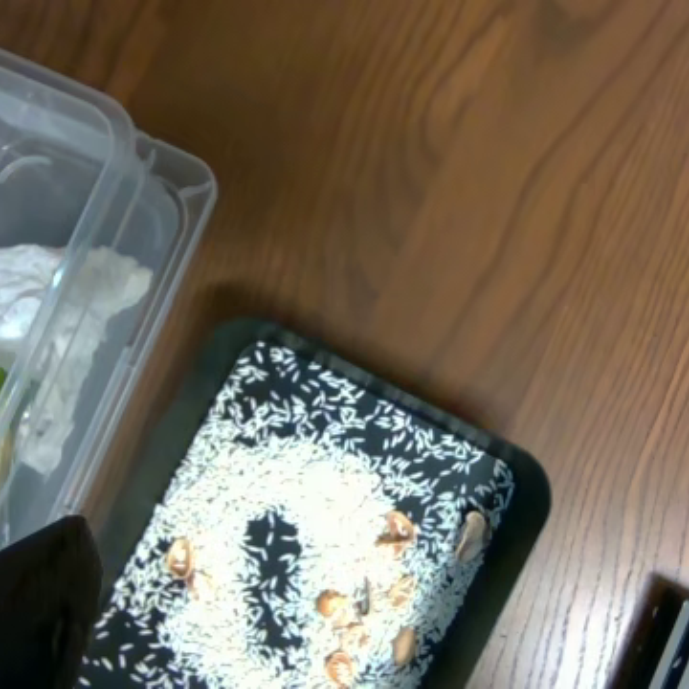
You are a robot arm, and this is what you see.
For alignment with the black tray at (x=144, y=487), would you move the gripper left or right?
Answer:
left
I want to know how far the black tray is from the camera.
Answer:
13.0 inches
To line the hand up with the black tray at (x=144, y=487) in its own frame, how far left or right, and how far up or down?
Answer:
5.3 inches left / 5.4 inches down
